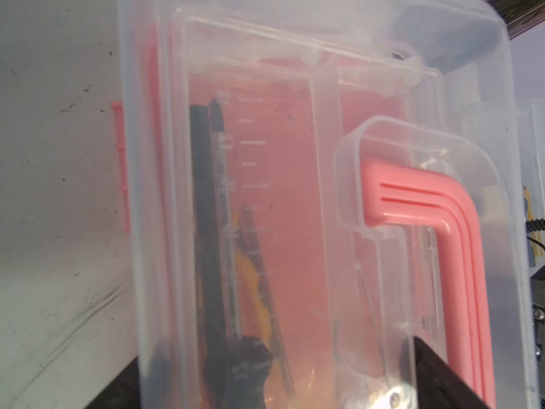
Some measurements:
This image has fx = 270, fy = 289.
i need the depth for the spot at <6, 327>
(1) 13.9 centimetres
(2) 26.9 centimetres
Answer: 1
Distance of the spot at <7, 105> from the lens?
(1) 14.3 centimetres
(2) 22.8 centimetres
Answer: 1
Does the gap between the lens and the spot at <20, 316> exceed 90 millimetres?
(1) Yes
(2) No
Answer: 1
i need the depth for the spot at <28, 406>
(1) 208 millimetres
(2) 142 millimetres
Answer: 2
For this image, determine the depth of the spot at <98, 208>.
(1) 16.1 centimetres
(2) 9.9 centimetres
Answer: 1
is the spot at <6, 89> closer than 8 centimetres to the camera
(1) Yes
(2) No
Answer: 2
